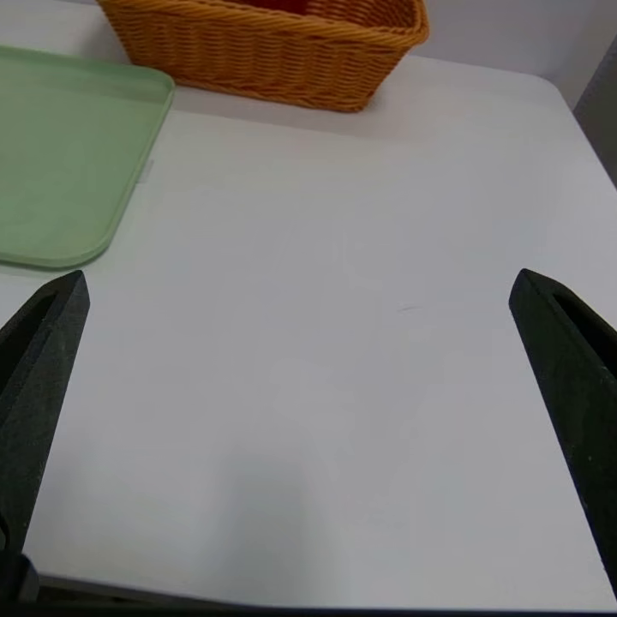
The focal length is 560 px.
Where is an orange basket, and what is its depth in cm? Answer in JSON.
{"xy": [262, 43], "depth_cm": 46.7}
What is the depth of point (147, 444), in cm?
27.4
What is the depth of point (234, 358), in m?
0.316
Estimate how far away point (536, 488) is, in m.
0.279
